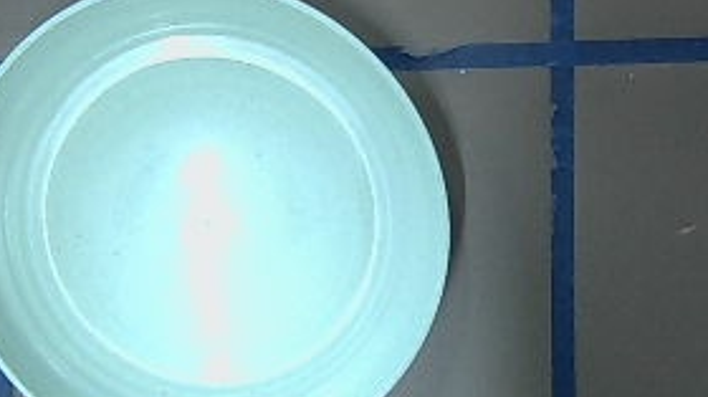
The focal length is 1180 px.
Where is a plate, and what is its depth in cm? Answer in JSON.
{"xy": [198, 198], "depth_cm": 48.1}
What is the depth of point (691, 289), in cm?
49.1
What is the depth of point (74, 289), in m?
0.487
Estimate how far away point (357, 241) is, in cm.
48.2
